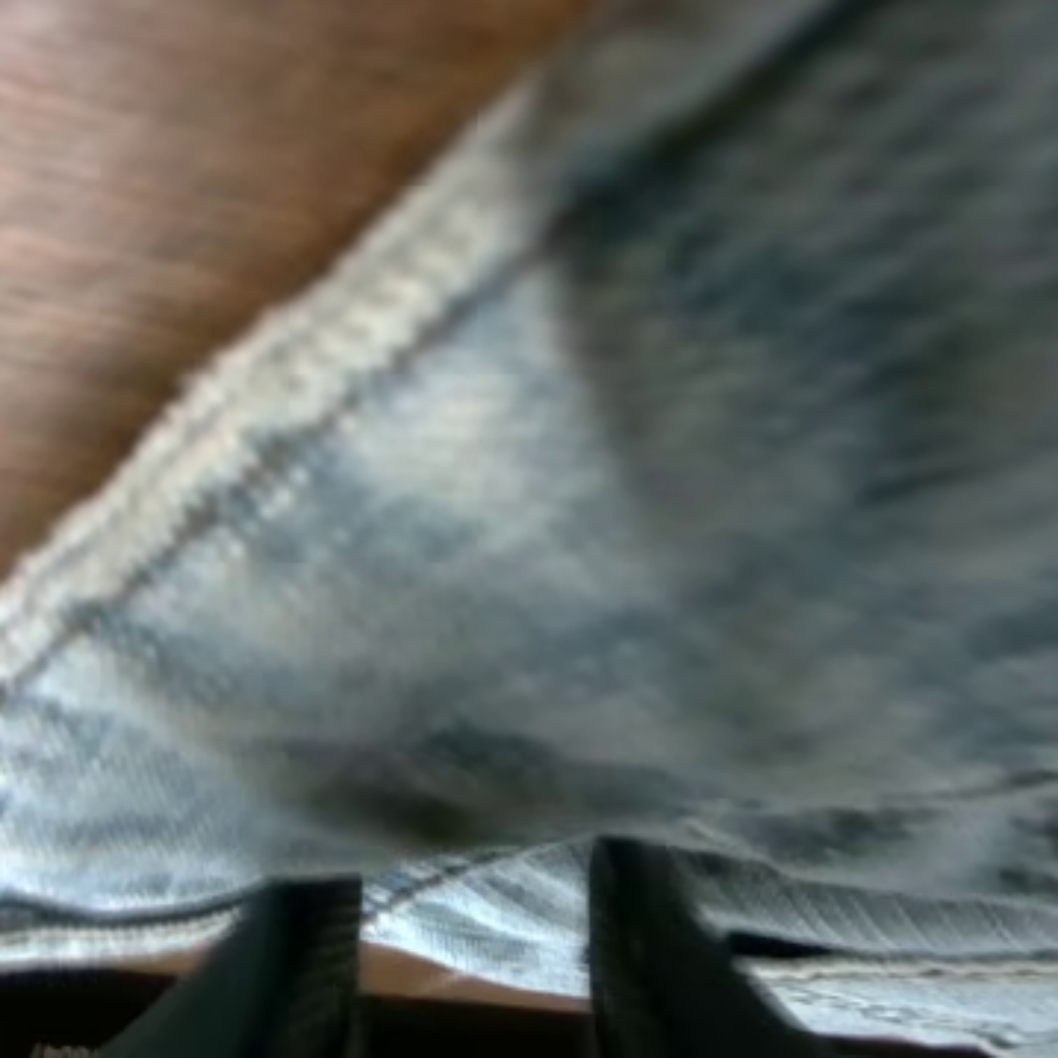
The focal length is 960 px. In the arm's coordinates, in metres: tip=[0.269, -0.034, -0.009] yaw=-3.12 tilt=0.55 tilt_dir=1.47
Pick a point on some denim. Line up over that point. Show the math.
Denim: at (782, 514)
Where the gripper would land: (470, 864)
Offset right in the picture ≈ 0.015 m
Offset up in the picture ≈ 0.059 m
Picture right, in the arm's axes = (cos(yaw), sin(yaw)) = (cos(-3.12), sin(-3.12)) = (-1.000, -0.022)
Picture up, in the arm's axes = (-sin(yaw), cos(yaw)) = (0.022, -1.000)
Move = offset right × picture right + offset up × picture up = 0.015 × (-1.000, -0.022) + 0.059 × (0.022, -1.000) = (-0.014, -0.059) m
Target = tip + move = (0.269, -0.034) + (-0.014, -0.059) = (0.255, -0.093) m
Distance to move = √((-0.014)² + (-0.059)²) = 0.061 m
Lined up before the move (within 0.02 m)? 0.061 ≥ 0.02, so no
